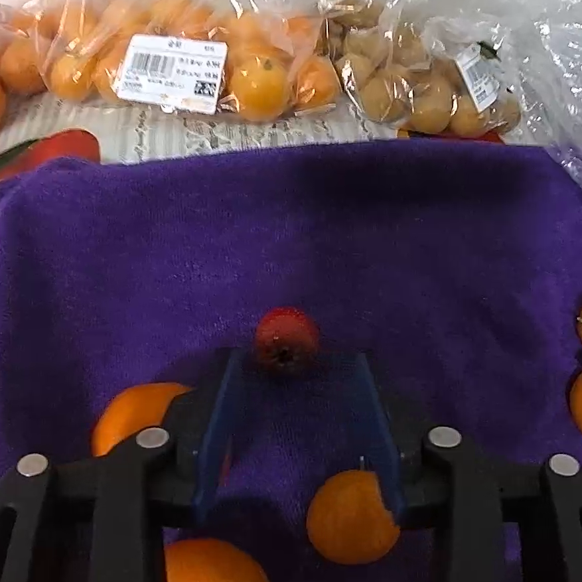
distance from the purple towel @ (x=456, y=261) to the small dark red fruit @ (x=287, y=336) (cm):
9.4
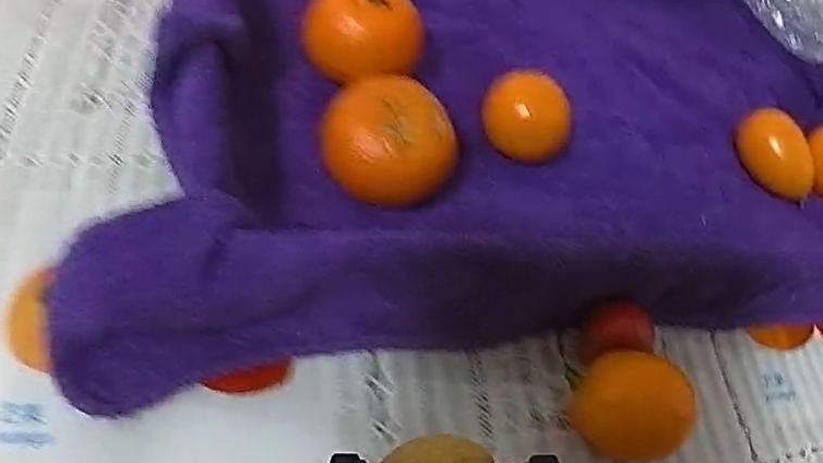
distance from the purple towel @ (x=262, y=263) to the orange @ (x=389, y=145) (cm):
5.9
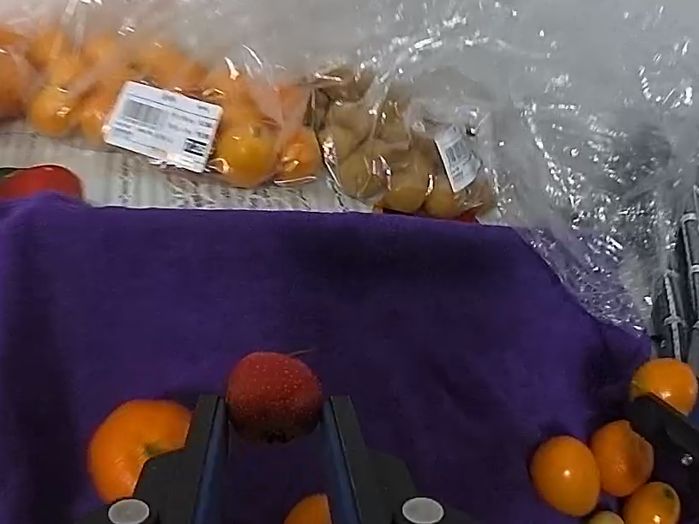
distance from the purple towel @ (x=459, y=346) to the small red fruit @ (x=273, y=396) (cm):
17.0
